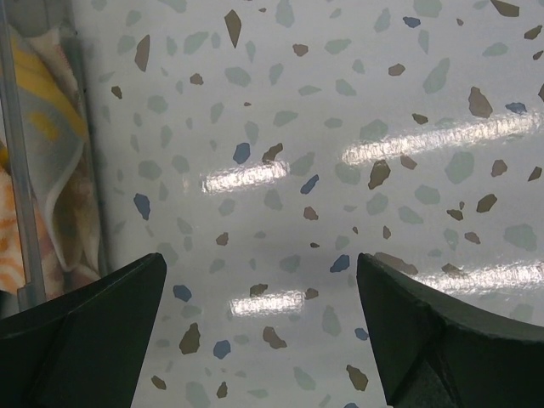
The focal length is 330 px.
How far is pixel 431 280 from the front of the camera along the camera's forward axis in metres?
0.213

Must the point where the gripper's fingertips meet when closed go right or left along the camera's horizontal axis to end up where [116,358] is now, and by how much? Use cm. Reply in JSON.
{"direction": "left", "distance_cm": 4.2}

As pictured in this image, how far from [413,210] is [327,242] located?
6.0 centimetres

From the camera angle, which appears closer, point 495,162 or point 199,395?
point 495,162

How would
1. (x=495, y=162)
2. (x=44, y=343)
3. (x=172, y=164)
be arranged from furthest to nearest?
(x=172, y=164) > (x=495, y=162) > (x=44, y=343)

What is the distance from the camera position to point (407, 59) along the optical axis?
21.3 cm

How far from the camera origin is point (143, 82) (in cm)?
25.3

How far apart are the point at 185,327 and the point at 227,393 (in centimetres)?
5.8

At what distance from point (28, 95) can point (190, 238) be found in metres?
0.140

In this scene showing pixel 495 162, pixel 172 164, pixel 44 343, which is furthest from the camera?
pixel 172 164

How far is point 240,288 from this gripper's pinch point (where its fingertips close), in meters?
0.100

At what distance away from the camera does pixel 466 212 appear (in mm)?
208

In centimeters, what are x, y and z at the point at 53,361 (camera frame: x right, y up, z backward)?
(-5.1, -3.5, -7.4)

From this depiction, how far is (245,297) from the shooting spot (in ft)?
0.787

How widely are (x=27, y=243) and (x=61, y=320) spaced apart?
0.124 metres

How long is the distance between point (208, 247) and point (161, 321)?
7.1 centimetres

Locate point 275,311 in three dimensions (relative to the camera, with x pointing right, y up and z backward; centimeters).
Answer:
(-0.1, -7.4, -23.5)

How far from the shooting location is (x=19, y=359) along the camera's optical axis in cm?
6.4

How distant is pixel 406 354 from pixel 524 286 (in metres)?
0.159

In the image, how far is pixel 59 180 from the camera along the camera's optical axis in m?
0.211

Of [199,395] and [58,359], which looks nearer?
[58,359]

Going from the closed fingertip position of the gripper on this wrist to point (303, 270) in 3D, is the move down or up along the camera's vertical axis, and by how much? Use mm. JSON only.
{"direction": "down", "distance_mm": 20}

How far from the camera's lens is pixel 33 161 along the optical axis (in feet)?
0.649

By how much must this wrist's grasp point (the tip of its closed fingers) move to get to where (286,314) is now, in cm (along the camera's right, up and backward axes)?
(1.4, -5.1, -8.6)

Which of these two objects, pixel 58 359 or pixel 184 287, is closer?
pixel 58 359

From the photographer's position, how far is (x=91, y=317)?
0.292 feet

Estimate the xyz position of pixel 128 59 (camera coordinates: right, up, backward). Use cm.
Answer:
(-11.5, 11.4, -25.5)
